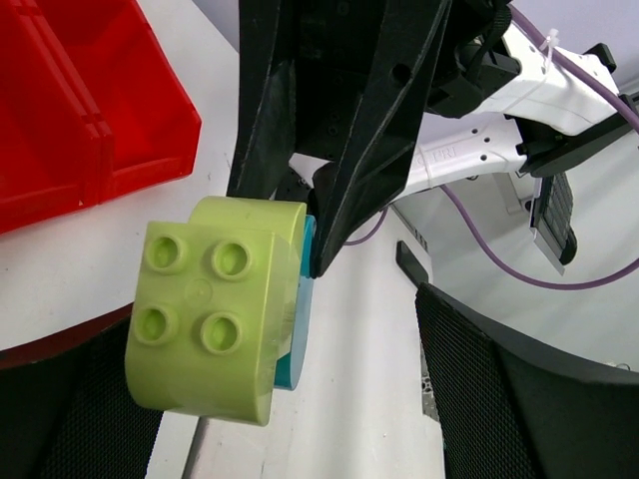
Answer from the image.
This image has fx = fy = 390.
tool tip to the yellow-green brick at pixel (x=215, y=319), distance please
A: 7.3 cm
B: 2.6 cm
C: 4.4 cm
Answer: A
